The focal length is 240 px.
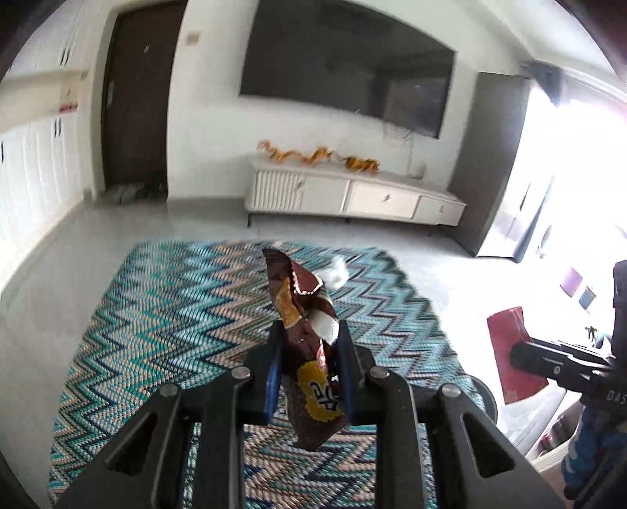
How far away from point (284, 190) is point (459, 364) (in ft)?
4.275

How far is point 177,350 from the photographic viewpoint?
10.40 inches

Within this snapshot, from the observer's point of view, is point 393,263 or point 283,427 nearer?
point 283,427

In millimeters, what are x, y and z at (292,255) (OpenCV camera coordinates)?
(-34, -17, 476)

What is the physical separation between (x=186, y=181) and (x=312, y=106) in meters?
1.014

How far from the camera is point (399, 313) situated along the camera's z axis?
0.390m

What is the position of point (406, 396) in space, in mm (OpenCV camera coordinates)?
(31, 43, 65)

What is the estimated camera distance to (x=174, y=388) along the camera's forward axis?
66 millimetres

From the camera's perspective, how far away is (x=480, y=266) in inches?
65.59

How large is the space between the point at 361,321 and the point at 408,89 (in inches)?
70.59

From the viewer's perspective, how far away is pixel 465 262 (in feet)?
5.456

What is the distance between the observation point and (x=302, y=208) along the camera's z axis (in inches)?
59.08

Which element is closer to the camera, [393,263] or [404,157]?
[393,263]

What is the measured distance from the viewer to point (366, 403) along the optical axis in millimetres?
67

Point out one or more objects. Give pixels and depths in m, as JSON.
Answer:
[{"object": "brown snack wrapper", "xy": [304, 325], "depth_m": 0.101}, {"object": "zigzag rug", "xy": [176, 313], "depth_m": 0.311}]

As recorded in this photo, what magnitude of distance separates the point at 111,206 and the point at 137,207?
1.061 feet

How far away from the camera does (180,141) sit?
4.236 ft
